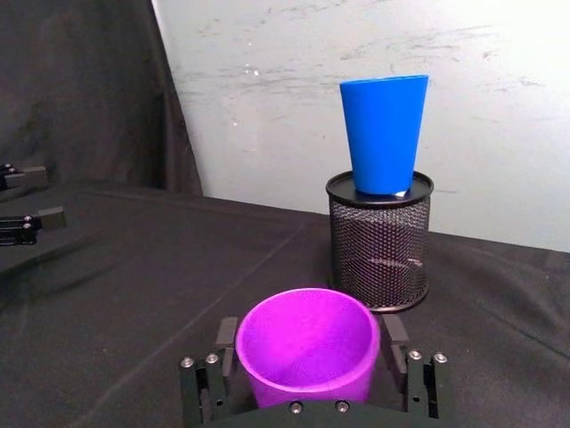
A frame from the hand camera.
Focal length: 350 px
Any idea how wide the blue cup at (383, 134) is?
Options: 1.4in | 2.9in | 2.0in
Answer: 2.0in
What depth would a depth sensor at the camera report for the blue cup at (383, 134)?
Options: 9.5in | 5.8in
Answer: 9.5in
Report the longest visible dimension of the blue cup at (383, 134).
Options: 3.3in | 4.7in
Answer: 3.3in
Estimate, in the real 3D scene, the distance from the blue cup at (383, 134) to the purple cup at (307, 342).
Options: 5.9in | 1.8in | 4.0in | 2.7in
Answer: 5.9in
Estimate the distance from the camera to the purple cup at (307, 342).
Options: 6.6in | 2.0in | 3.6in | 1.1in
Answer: 6.6in
